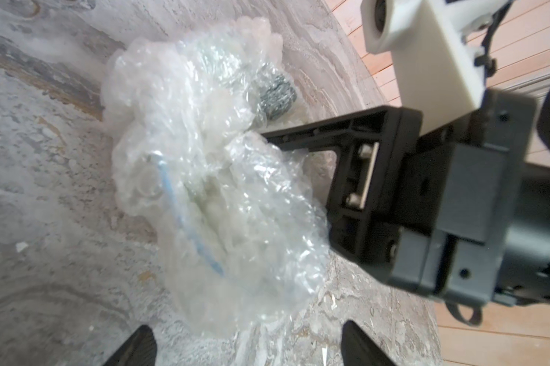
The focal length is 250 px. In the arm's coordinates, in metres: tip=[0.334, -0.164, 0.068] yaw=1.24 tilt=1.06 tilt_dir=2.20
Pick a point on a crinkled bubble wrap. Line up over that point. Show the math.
Crinkled bubble wrap: at (194, 79)
Going straight down, the gripper lands at: (175, 320)
Offset right in the image ≈ -0.030 m (as if seen from straight overhead; perspective puts the point's pixel right of the landing spot)
Offset up in the image ≈ 0.096 m
Image right, in the arm's axes = (cos(yaw), sin(yaw)) = (cos(1.24), sin(1.24)) = (0.325, 0.946)
Image up, in the arm's axes = (-sin(yaw), cos(yaw)) = (-0.946, 0.325)
Move = offset right * image right + offset up * image up = -0.030 * (0.325, 0.946) + 0.096 * (-0.946, 0.325) = (-0.101, 0.003) m
Goal = tip + move = (0.334, -0.164) + (-0.101, 0.003) = (0.233, -0.161) m
Distance to move = sqrt((-0.101)^2 + 0.003^2) = 0.101 m
Lined up before the move (within 0.02 m)? 0.101 >= 0.02, so no
